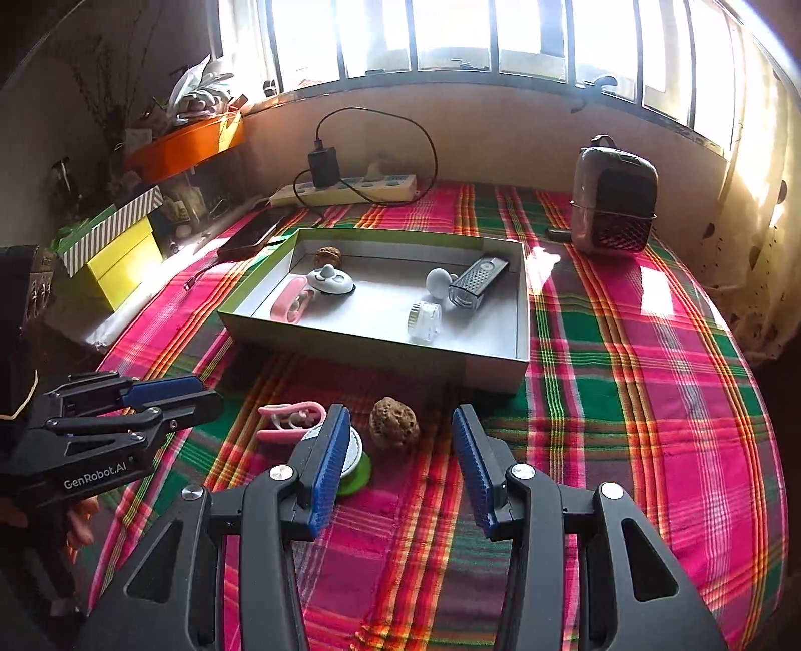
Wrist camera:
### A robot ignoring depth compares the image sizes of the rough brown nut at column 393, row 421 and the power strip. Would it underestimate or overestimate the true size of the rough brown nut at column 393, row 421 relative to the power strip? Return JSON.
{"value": "overestimate"}

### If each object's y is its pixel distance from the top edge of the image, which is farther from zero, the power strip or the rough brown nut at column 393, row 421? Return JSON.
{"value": "the rough brown nut"}

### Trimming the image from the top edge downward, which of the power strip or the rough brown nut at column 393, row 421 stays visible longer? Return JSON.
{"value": "the rough brown nut"}

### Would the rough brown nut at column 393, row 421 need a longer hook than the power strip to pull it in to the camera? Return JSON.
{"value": "no"}

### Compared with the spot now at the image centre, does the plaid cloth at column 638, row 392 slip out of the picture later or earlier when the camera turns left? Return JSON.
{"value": "earlier"}

